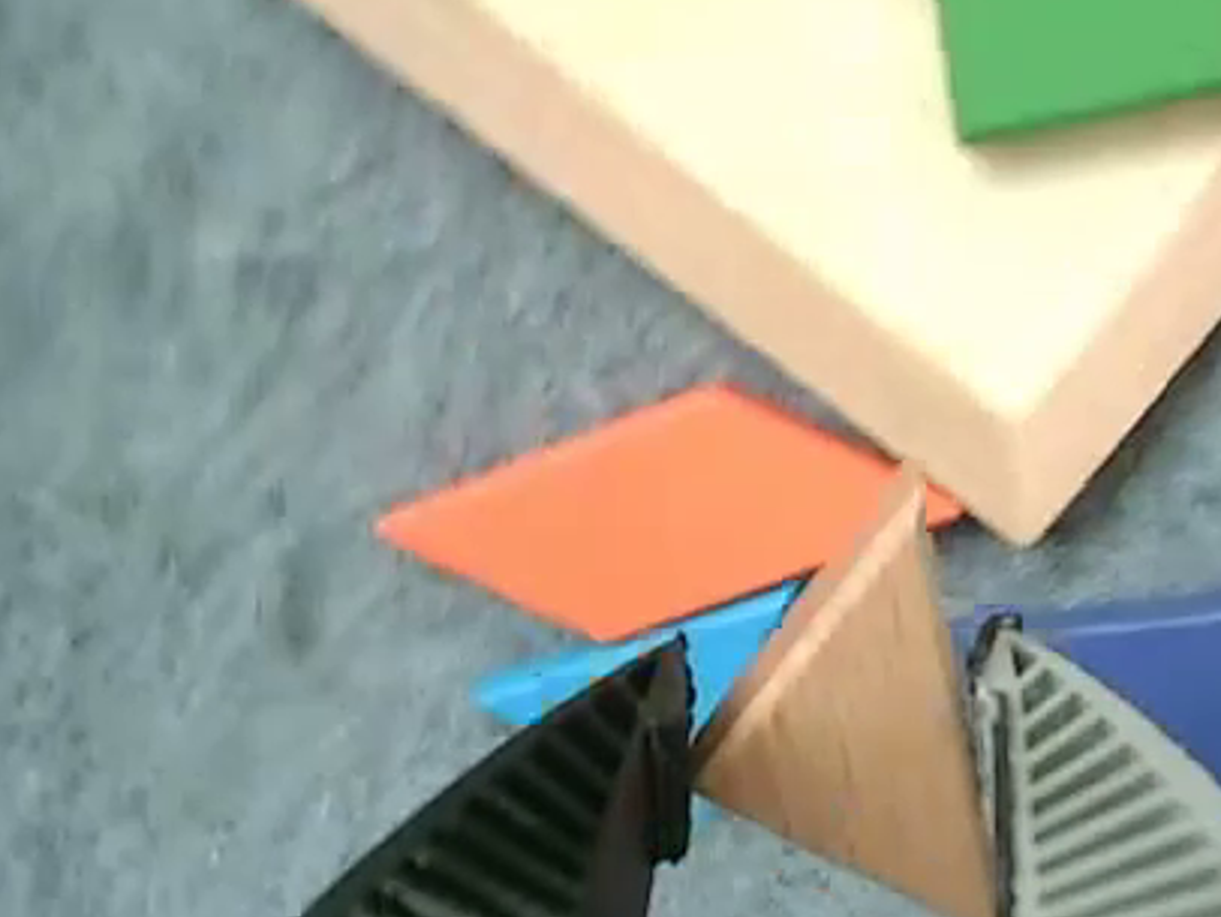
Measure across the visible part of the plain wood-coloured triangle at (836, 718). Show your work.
Real size ≈ 2.3 cm
Opposite edges: (706, 741), (958, 698)
Size in the image = √((958 − 706)² + (741 − 698)²) = 256 px
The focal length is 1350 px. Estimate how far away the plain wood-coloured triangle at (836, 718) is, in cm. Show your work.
Depth = focal length × real size / size in the image = 1350 × 2.3 / 256 = 12.1 cm
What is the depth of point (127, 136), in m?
0.177
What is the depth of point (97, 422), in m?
0.188
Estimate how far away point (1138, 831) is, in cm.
9.7
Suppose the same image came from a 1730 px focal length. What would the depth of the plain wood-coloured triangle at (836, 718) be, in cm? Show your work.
Depth = focal length × real size / size in the image = 1730 × 2.3 / 256 = 15.5 cm
